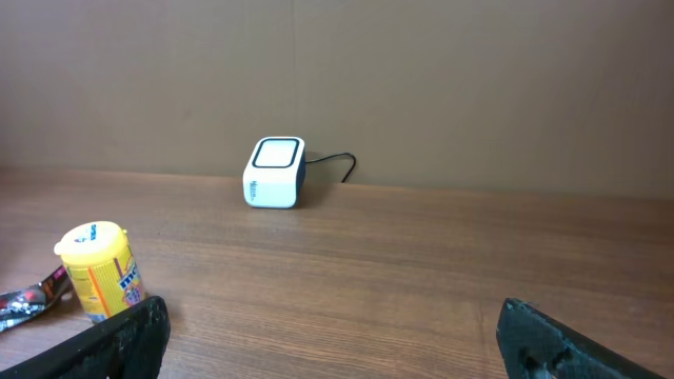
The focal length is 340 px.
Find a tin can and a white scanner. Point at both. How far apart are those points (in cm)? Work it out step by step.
Tin can: pixel (92, 248), depth ≈ 31.5 cm
White scanner: pixel (275, 172), depth ≈ 55.4 cm
Offset across the image ≈ 15.5 cm
Depth offset = 55.4 - 31.5 = 23.9 cm
Total distance = √(offset across the image² + depth offset²) = √(15.5² + 23.9²) = 28.5 cm
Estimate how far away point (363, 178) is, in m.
0.667
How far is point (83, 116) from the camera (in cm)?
73.5
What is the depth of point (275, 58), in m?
0.603
